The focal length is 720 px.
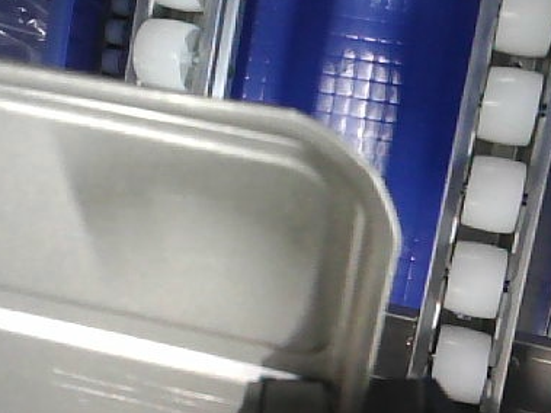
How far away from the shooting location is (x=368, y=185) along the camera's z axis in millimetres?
126

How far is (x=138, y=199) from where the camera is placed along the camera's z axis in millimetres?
146

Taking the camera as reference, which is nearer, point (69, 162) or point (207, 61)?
point (69, 162)

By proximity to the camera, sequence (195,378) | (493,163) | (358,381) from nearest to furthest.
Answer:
(358,381) → (195,378) → (493,163)

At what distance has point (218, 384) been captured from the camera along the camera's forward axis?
0.497ft

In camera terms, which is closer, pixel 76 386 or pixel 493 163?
pixel 76 386

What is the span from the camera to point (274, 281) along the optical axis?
0.470ft

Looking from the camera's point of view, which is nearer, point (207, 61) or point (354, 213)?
point (354, 213)

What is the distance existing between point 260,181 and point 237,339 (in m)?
0.034

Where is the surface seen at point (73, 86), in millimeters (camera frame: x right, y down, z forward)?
(-37, -22, 139)

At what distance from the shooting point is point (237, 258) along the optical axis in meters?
0.144

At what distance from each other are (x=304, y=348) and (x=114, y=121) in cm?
5.7

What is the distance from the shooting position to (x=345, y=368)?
0.411 feet

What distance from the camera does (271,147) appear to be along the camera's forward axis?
0.440ft

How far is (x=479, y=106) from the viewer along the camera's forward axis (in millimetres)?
286

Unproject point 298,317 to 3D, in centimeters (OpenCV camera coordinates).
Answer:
(0.5, 2.2, 14.2)

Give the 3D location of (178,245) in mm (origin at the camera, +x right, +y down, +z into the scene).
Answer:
(-20, 8, 147)

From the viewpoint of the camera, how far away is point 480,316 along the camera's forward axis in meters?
0.281

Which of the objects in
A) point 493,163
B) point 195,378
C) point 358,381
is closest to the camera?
point 358,381

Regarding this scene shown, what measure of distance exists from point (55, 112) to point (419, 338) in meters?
0.196

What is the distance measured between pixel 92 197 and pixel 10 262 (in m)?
0.026

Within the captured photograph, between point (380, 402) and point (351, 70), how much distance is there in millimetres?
767

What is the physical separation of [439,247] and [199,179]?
159 mm
